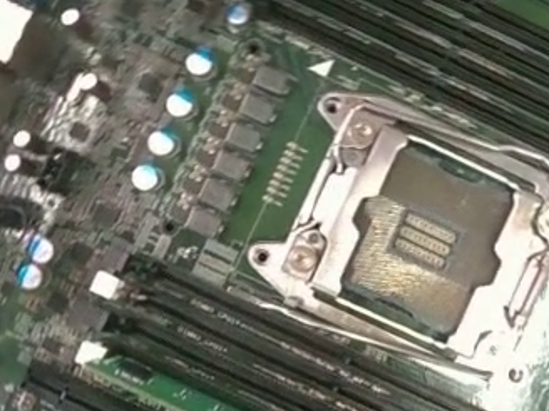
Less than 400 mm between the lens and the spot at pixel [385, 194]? yes
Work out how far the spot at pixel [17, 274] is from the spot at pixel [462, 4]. They're about 171 mm apart.
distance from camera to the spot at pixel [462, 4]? Roughly 220 mm from the viewpoint.
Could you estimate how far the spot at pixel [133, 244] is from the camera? Looks like 225 mm.
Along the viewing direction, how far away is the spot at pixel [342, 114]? Around 223 mm.
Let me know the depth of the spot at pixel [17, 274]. Somewhere near 219 mm.
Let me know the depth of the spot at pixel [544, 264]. Looks like 211 mm.
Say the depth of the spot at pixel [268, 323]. That's 215 mm.
